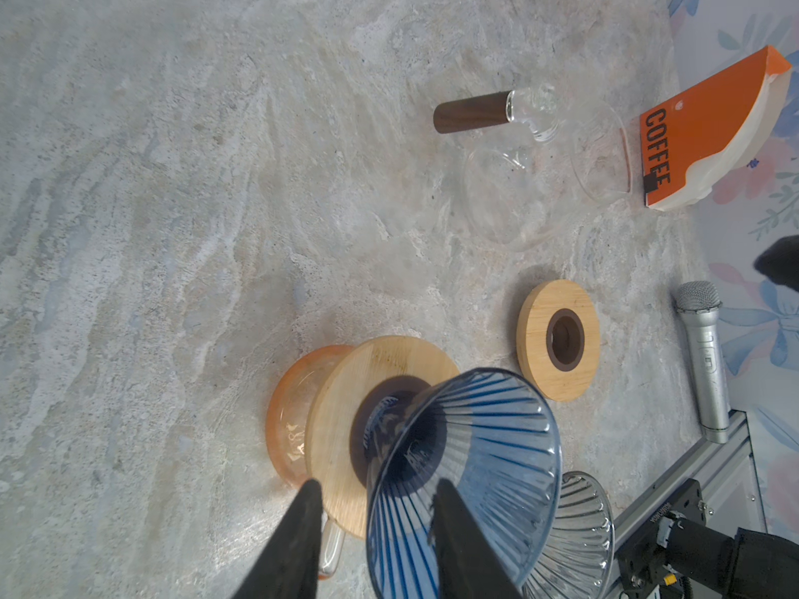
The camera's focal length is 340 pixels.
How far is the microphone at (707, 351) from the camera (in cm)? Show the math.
Real size: about 23.2 cm
Opposite edges: (693, 281), (726, 439)
Apparent size = sqrt((726 - 693)^2 + (439 - 281)^2) = 161 px
Distance from the camera = focal length * real size / apparent size = 340 * 23.2 / 161 = 49.0 cm
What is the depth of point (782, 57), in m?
0.384
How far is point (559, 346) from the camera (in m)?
0.365
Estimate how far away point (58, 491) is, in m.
0.195
